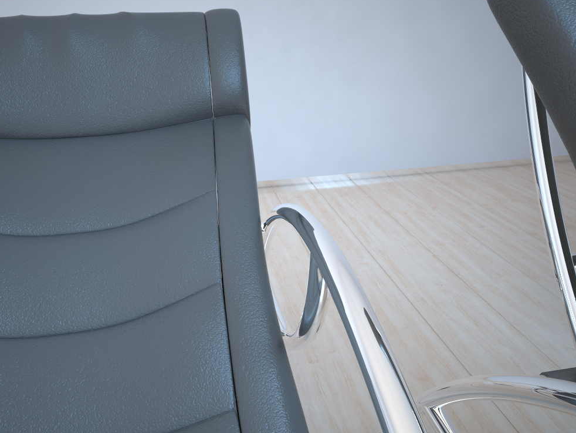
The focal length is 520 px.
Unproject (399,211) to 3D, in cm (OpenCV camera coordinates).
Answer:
(57, -3, 268)

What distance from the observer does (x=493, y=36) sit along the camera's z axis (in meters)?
3.11

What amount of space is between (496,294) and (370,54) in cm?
171

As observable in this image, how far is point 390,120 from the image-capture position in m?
3.17

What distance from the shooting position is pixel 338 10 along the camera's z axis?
290 cm

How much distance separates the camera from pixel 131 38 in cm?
112

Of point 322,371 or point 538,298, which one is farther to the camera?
point 538,298

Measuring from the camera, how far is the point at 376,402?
1.38 ft

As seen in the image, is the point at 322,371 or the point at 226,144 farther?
the point at 322,371

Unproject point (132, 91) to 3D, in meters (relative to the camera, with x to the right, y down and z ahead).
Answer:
(-0.33, -0.27, 1.11)

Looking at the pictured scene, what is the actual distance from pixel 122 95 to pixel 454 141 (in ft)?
8.56

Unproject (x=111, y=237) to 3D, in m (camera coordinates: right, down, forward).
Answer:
(-0.31, 0.04, 0.93)

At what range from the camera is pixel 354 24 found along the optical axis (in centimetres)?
294

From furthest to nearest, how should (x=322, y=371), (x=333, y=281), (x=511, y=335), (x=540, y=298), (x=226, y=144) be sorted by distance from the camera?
(x=540, y=298) > (x=511, y=335) > (x=322, y=371) > (x=226, y=144) > (x=333, y=281)

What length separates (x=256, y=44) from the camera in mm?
2881

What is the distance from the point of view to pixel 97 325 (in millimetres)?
837

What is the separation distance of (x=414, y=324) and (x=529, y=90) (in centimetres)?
115

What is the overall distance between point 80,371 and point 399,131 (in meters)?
2.73

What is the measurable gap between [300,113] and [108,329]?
2.38 m

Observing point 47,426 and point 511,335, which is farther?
point 511,335

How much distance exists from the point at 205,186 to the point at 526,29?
596 mm

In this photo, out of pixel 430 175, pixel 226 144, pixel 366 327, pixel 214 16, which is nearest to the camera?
pixel 366 327

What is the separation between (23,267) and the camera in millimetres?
874
